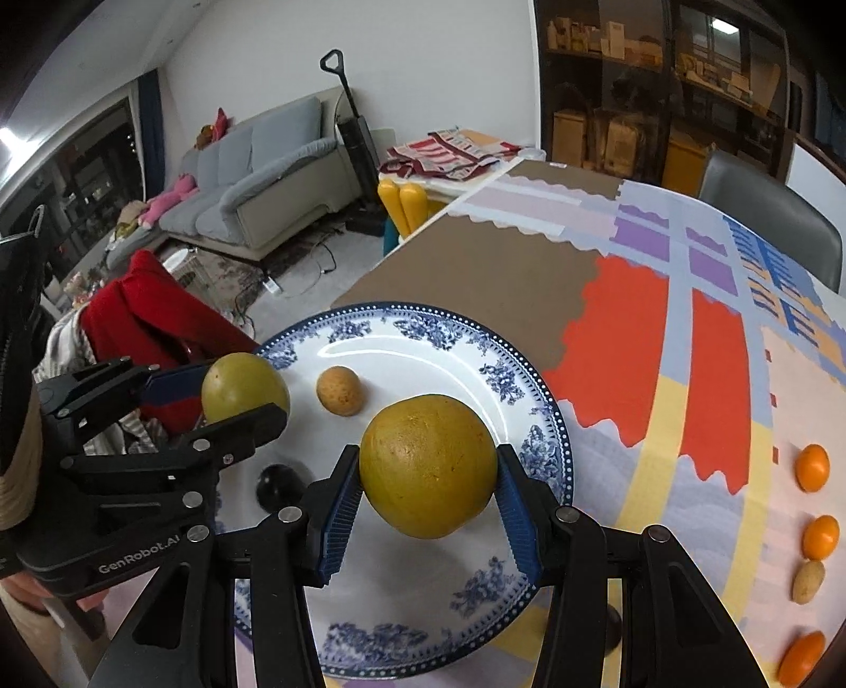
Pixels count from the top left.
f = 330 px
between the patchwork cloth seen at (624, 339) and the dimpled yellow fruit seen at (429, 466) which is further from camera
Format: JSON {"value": "patchwork cloth"}
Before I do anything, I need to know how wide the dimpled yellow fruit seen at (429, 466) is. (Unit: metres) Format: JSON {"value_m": 0.046}
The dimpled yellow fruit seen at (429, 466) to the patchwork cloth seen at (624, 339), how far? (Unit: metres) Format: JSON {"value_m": 0.174}
